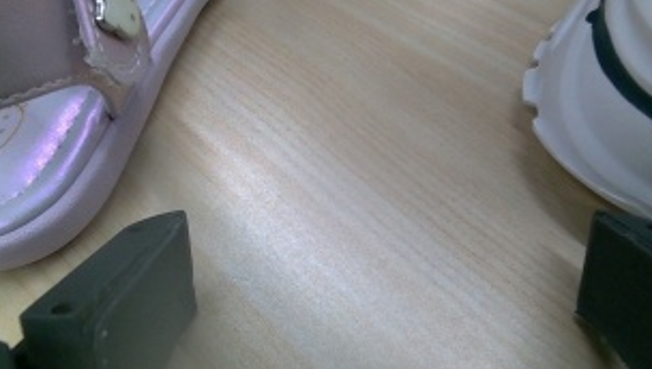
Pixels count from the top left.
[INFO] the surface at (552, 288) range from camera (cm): 10
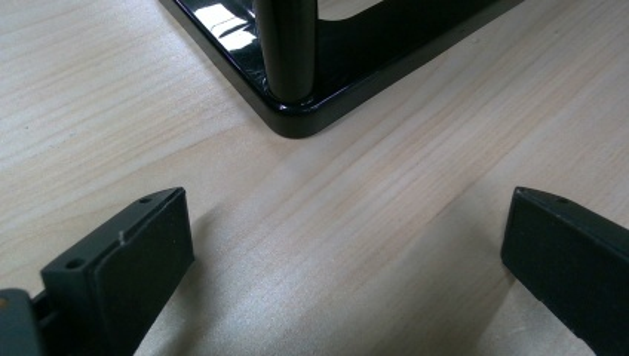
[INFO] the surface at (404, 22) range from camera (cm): 12
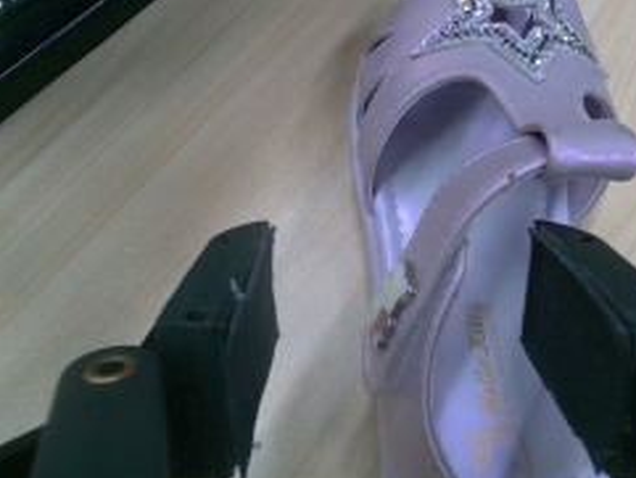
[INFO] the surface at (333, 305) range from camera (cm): 16
